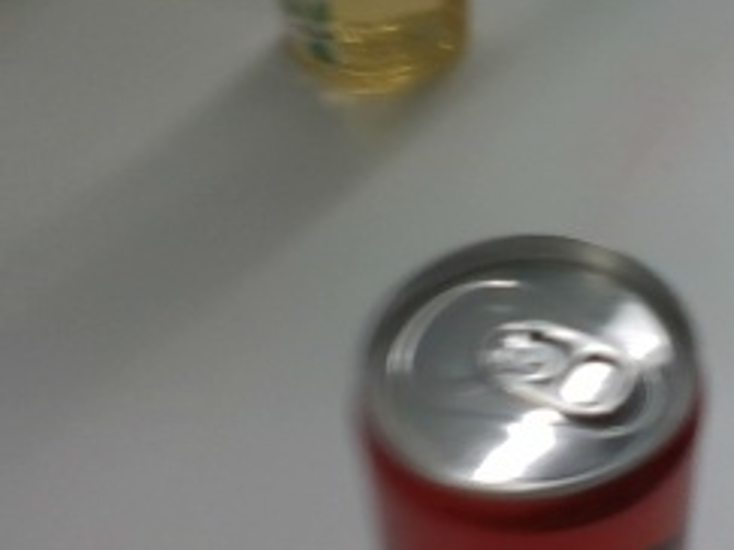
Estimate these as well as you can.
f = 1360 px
Q: How far from the point at (255, 222) is the red soda can near (530, 533)?
A) 23.9 centimeters B) 17.0 centimeters C) 46.9 centimeters D) 33.5 centimeters
A: A) 23.9 centimeters
Q: Farther one, the point at (255, 222) or the red soda can near (530, 533)?
A) the red soda can near (530, 533) B) the point at (255, 222)
A: B) the point at (255, 222)
Q: Is the camera more than 40 centimeters away from the point at (427, 309)?
A) Yes B) No
A: B) No
